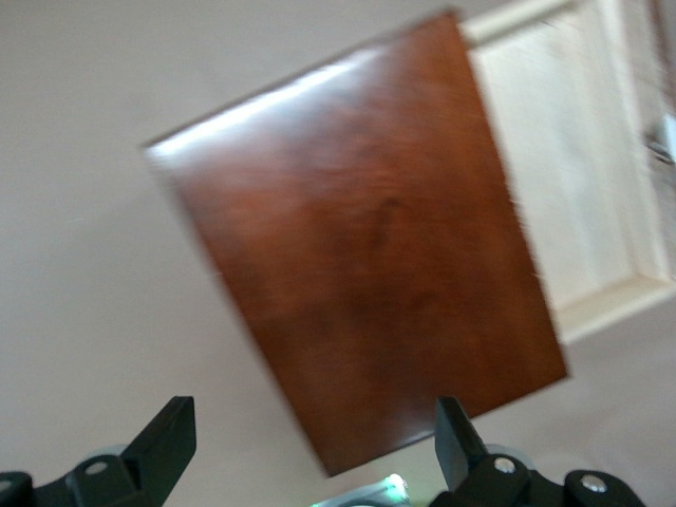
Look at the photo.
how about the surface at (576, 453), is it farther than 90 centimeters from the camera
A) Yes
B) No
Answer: B
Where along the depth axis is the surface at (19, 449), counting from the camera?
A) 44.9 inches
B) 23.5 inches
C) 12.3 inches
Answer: B
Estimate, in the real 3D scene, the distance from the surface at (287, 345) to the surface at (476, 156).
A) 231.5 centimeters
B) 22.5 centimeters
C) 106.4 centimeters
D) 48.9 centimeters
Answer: B
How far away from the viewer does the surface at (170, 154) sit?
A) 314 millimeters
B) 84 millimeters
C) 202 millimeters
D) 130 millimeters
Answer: A
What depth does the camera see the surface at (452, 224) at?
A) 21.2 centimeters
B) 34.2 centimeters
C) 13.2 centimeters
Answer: B
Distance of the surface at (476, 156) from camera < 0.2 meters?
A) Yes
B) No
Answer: B
